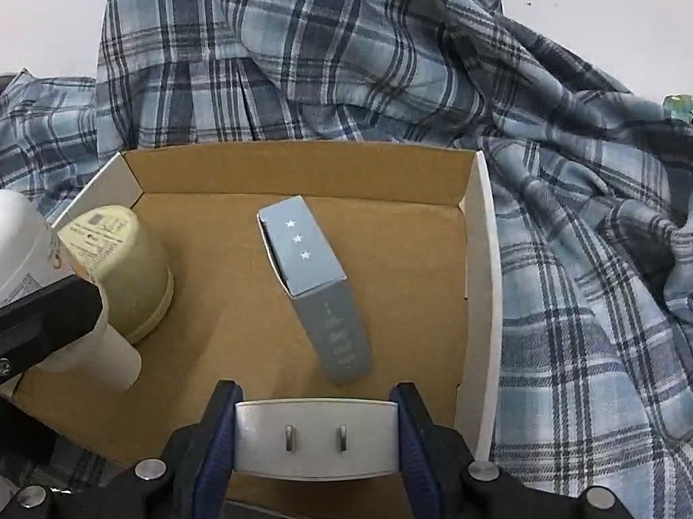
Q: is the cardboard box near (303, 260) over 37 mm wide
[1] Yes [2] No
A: [2]
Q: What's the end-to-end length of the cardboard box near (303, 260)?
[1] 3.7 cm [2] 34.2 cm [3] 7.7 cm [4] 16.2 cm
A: [3]
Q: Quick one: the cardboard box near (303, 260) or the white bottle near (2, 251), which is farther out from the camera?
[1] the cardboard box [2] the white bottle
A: [1]
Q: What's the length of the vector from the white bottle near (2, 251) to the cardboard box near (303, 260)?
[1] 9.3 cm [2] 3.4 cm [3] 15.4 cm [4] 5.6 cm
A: [1]
